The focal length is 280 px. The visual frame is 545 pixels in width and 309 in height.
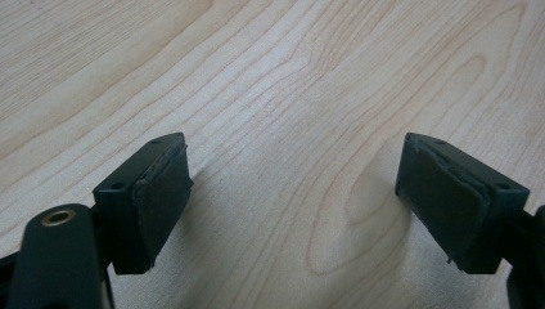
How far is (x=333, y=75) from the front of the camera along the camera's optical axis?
134 mm

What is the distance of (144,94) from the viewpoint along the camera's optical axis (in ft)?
0.41

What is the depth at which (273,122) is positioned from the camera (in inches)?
4.79

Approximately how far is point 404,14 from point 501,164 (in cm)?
9.1

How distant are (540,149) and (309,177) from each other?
104 mm

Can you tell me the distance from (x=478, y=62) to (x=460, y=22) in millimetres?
27

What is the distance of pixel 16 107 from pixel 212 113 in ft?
0.27

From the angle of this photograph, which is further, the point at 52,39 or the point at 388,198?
the point at 52,39

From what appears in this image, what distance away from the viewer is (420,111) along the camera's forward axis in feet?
0.42

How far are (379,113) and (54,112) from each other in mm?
142

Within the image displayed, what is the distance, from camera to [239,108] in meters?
0.12

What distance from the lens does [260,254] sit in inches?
4.19

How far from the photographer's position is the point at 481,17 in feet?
0.50

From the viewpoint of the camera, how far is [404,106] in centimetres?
12.9

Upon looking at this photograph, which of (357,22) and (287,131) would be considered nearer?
(287,131)

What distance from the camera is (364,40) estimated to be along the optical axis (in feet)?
0.47

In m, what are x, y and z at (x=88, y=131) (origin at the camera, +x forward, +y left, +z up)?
(0.116, 0.077, 0.010)

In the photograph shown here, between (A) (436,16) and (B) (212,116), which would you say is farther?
(A) (436,16)

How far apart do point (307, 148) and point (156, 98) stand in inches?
2.82

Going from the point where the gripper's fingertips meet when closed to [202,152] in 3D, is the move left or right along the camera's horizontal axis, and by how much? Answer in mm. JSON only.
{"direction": "left", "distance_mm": 40}

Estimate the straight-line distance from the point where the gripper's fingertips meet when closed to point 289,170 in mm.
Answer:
8

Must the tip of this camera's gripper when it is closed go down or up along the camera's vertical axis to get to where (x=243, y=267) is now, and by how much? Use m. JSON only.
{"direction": "down", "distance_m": 0.040}

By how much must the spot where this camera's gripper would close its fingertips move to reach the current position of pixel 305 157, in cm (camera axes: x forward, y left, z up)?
(0.8, -0.4, 0.1)

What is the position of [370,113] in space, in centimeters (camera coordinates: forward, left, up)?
(12.7, -4.5, 1.9)

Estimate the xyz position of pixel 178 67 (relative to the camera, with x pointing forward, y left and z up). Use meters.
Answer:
(0.133, 0.045, 0.042)
